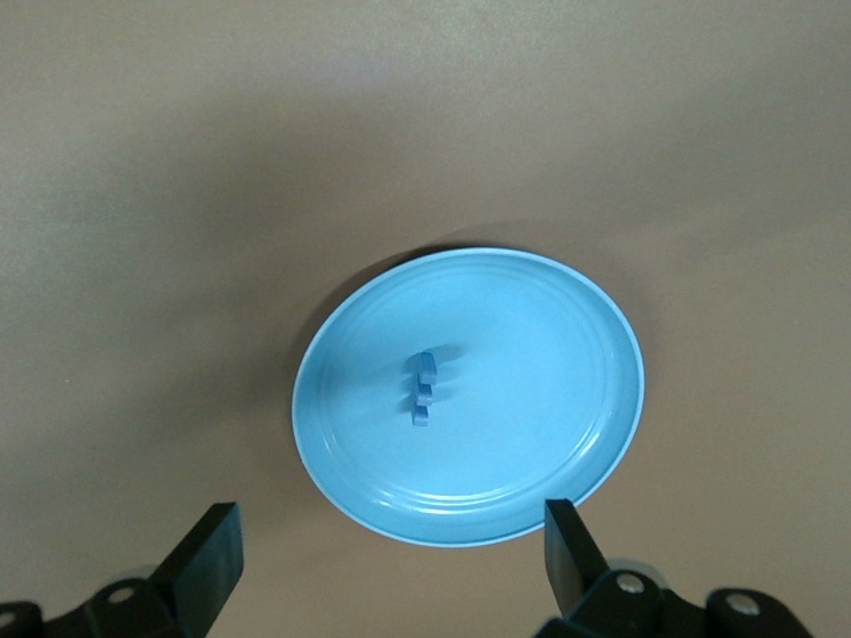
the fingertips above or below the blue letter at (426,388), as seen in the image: Below
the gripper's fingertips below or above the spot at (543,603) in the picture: Above
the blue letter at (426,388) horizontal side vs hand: Right
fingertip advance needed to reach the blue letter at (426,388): 12.0cm
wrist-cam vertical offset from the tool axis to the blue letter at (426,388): 0.9cm up
